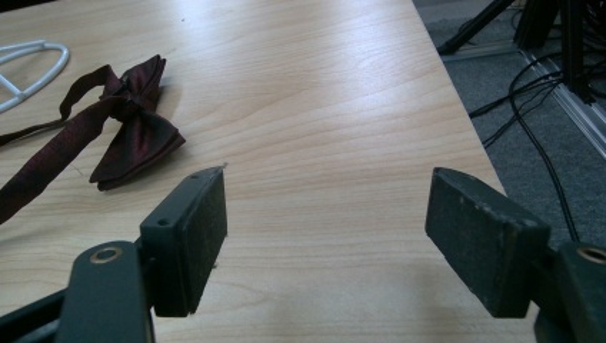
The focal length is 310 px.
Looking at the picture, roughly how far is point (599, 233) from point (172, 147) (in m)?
0.967

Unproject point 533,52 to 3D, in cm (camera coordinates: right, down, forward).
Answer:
(86.4, -44.4, 115.0)

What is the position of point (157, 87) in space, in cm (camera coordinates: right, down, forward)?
(-11.0, -6.4, 23.7)

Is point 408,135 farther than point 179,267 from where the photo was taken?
Yes

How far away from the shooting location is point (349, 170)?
0.519ft

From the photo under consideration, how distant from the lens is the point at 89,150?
213mm

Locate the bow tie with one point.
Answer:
(133,125)

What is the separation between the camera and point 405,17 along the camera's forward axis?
242 millimetres

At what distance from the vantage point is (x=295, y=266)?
13.2 cm

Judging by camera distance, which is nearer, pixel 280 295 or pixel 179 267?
pixel 179 267

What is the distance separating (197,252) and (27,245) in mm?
157

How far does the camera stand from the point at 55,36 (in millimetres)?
379

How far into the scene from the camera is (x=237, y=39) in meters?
0.275

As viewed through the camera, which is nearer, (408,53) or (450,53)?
(408,53)

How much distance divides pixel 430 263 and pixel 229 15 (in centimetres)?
30.1

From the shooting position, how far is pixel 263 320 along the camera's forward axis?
120 mm

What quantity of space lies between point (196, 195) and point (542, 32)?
1457 millimetres

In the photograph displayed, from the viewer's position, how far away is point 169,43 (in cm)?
29.9
